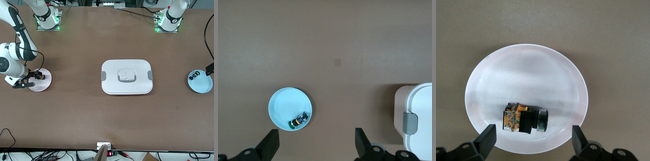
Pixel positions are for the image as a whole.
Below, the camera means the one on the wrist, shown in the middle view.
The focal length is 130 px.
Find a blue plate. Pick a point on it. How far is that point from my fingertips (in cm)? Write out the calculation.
Where the fingertips would meet: pixel (317, 131), depth ≈ 16.4 cm
Blue plate: pixel (282, 104), depth ≈ 55.2 cm
Ahead = object depth - fingertip depth = 55.2 - 16.4 = 38.8 cm
Right of the fingertips ≈ -17.8 cm
Down from the fingertips ≈ 3.4 cm
Total distance = √(ahead² + right² + down²) = √(38.8² + (-17.8)² + 3.4²) = 42.8 cm
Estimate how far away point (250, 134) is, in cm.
57.6
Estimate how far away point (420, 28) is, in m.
0.50
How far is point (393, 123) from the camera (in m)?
0.54
